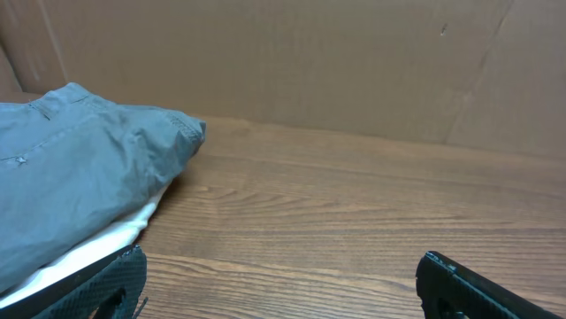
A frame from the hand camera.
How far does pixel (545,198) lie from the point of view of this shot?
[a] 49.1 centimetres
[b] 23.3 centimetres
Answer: [a]
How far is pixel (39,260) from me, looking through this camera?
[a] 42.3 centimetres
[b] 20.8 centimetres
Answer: [b]
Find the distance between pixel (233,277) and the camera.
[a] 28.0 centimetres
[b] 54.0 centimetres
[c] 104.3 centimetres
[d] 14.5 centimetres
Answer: [a]
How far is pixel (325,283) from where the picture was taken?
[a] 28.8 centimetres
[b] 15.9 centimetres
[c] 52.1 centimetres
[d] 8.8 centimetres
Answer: [a]
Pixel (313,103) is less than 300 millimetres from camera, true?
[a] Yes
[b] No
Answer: [b]
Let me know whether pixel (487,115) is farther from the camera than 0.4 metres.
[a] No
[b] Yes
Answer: [b]
